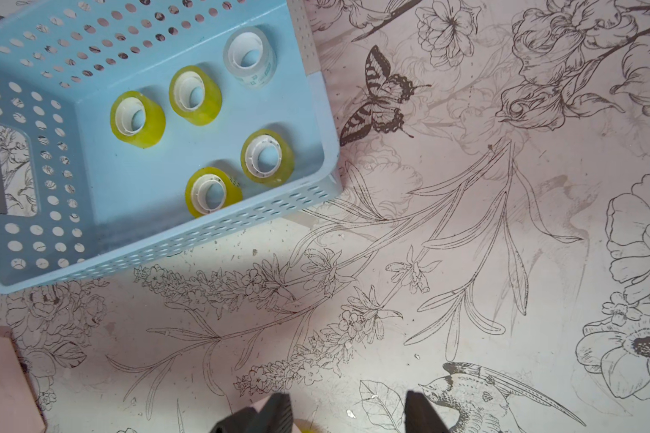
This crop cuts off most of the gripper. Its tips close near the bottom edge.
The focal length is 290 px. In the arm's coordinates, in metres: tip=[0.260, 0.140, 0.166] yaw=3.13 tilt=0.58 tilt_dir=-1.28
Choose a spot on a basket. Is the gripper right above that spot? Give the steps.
Basket: pixel (68, 53)
Where the gripper would land: (383, 327)
Offset right in the picture ≈ -0.295 m
Offset up in the picture ≈ 0.236 m
Picture right, in the arm's axes = (cos(yaw), sin(yaw)) = (cos(3.13), sin(3.13)) = (-1.000, 0.012)
Picture up, in the arm's axes = (-sin(yaw), cos(yaw)) = (-0.012, -1.000)
Move = offset right * picture right + offset up * picture up = -0.295 * (-1.000, 0.012) + 0.236 * (-0.012, -1.000) = (0.292, -0.240) m
New position = tip + move = (0.260, 0.140) + (0.292, -0.240) = (0.552, -0.100) m
Length of the move = sqrt(0.292^2 + (-0.240)^2) = 0.378 m
Lined up (within 0.02 m)? 0.378 >= 0.02, so no
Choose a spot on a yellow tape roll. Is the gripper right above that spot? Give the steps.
Yellow tape roll: pixel (138, 132)
Where the gripper would land: (383, 327)
Offset right in the picture ≈ -0.241 m
Offset up in the picture ≈ 0.172 m
Picture right, in the arm's axes = (cos(yaw), sin(yaw)) = (cos(3.13), sin(3.13)) = (-1.000, 0.012)
Picture up, in the arm's axes = (-sin(yaw), cos(yaw)) = (-0.012, -1.000)
Move = offset right * picture right + offset up * picture up = -0.241 * (-1.000, 0.012) + 0.172 * (-0.012, -1.000) = (0.239, -0.175) m
New position = tip + move = (0.260, 0.140) + (0.239, -0.175) = (0.499, -0.035) m
Length of the move = sqrt(0.239^2 + (-0.175)^2) = 0.296 m
Lined up (within 0.02 m)? 0.296 >= 0.02, so no
